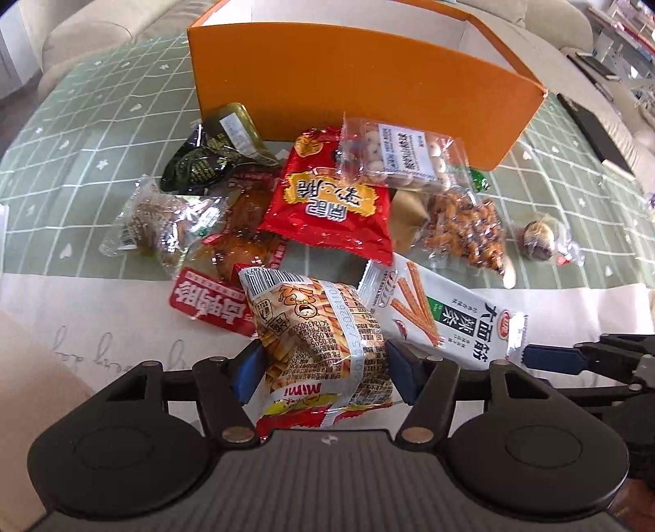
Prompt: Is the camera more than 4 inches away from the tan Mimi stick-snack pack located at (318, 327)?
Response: Yes

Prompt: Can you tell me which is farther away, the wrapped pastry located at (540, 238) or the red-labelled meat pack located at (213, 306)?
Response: The wrapped pastry

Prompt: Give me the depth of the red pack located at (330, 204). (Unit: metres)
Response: Approx. 0.204 metres

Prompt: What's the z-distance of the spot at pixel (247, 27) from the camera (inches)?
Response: Approx. 6.1 inches

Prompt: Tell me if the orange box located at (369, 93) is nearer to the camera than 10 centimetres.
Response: No

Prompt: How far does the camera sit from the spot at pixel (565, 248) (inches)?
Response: Approx. 8.1 inches

